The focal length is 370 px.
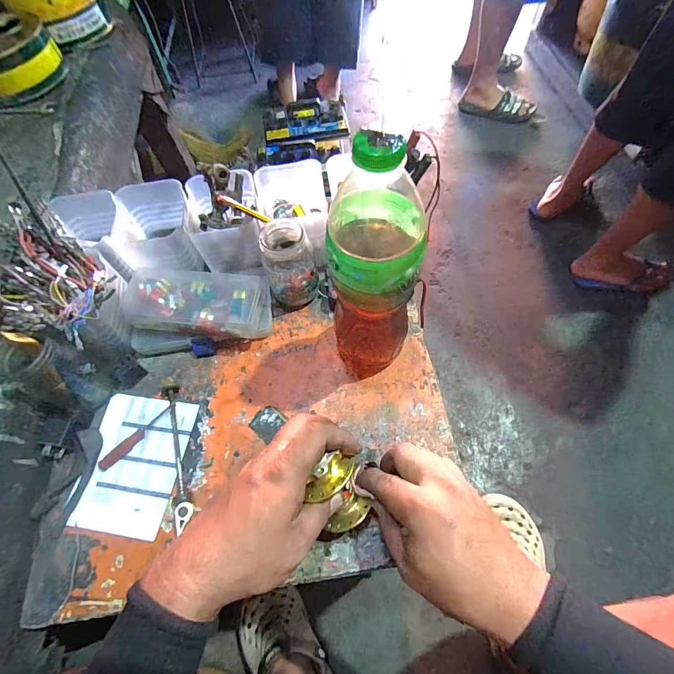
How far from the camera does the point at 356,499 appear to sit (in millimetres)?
344

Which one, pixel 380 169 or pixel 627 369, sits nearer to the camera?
pixel 380 169

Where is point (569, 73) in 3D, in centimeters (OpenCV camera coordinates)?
(91.7, -103.8, 144.8)

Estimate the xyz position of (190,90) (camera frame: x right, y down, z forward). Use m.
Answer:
(-0.602, -1.013, 1.512)

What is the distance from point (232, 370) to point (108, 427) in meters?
0.152

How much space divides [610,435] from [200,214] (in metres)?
0.986

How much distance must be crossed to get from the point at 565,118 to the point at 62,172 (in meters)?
1.618

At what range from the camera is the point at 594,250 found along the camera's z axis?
3.337 ft

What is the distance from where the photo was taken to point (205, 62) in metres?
1.583

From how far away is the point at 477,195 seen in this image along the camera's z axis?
1.248 metres

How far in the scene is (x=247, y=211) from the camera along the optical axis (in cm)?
41.1

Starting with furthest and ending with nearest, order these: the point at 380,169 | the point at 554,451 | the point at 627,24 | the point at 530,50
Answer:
the point at 530,50 > the point at 627,24 > the point at 554,451 > the point at 380,169

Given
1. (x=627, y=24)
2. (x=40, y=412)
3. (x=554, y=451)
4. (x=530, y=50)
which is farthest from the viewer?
(x=530, y=50)

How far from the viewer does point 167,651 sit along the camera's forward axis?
0.255 meters

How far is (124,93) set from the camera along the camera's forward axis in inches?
28.32

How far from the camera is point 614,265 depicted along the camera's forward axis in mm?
999

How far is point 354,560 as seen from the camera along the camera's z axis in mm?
348

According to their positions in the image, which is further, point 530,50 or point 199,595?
point 530,50

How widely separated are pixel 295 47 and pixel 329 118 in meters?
0.489

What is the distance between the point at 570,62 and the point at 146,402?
6.320 feet

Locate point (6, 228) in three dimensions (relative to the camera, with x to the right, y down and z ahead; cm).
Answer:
(-34.5, -11.3, 38.3)

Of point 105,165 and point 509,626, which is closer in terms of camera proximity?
point 509,626

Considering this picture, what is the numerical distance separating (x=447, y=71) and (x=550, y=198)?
0.907 metres
